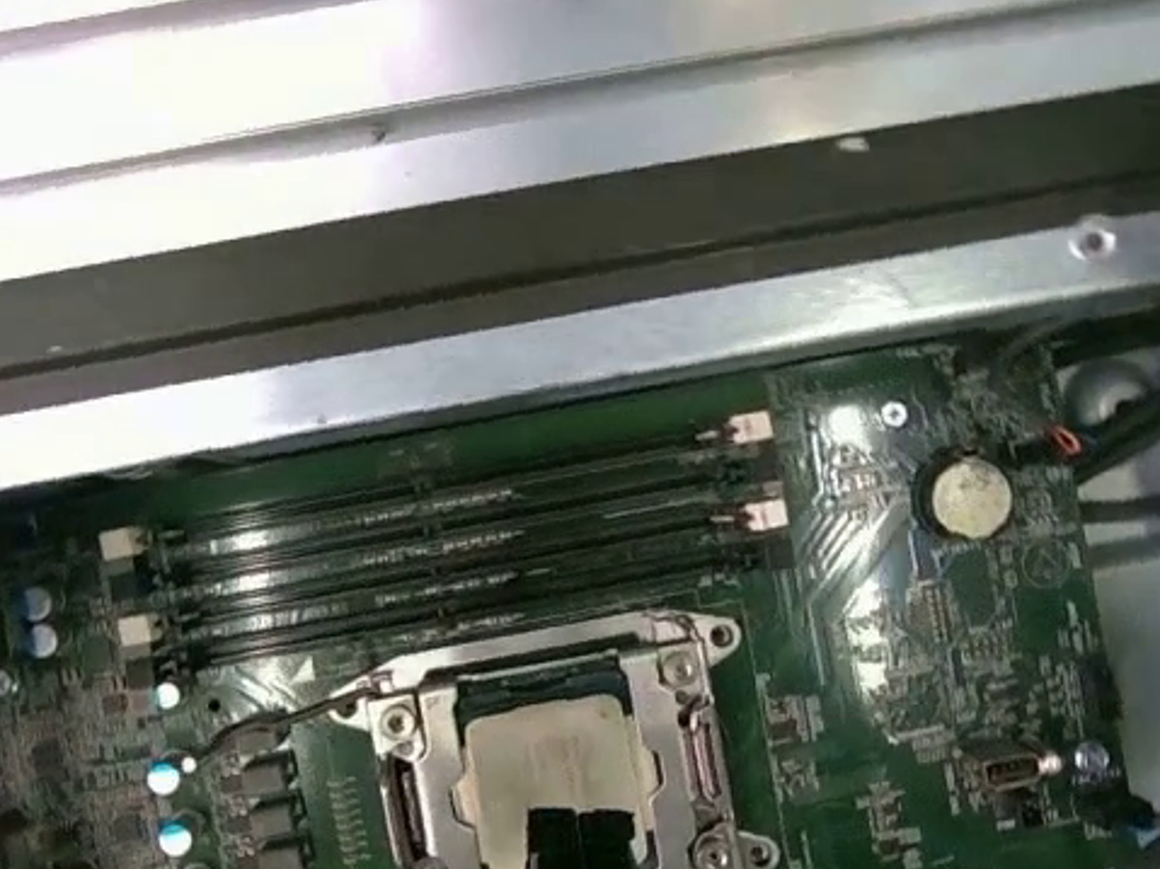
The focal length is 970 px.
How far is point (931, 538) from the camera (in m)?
0.240
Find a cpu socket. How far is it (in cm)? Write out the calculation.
Pixel: (587, 715)
Edges: (385, 804), (719, 746)
Size in pixels = √((719 − 385)² + (804 − 746)²) = 339 px
Physical size ≈ 8.2 cm
Depth = focal length × physical size / size in pixels = 970 × 8.2 / 339 = 23.5 cm
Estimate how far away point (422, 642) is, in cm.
23.6
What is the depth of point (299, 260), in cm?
8.6
